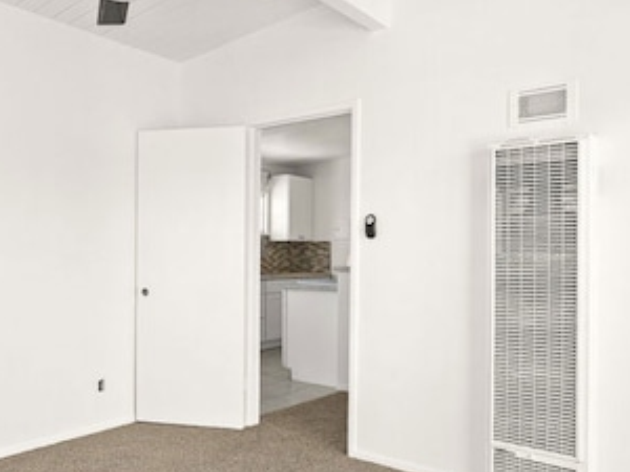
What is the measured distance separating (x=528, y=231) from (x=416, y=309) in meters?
0.73

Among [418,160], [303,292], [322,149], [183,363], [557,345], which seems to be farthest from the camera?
[322,149]

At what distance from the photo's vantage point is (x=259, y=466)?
3462 mm

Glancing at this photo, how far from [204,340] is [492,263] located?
6.30 ft

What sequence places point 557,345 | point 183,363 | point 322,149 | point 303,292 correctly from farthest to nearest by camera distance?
point 322,149
point 303,292
point 183,363
point 557,345

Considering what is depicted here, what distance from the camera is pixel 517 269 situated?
10.4 feet

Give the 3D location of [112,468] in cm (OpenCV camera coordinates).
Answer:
(-108, 125, 328)

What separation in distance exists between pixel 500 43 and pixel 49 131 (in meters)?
2.48

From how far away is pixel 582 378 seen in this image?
2.99 meters

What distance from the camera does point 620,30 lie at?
310 cm

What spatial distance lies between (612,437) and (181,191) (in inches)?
108

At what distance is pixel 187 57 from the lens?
15.1 ft

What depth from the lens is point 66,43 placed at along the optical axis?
3806 millimetres

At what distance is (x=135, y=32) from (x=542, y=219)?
2612 millimetres

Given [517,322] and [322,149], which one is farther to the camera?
[322,149]

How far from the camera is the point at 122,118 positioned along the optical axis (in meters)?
4.22

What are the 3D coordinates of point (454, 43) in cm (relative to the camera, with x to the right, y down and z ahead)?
(67, -97, 351)

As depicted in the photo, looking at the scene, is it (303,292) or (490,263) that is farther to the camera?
(303,292)

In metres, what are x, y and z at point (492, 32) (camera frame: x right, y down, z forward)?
(0.82, -0.98, 3.41)

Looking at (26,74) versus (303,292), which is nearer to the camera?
(26,74)

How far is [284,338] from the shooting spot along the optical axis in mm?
6016

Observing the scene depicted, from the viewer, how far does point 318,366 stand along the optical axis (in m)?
5.72

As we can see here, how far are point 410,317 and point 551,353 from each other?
2.47 ft
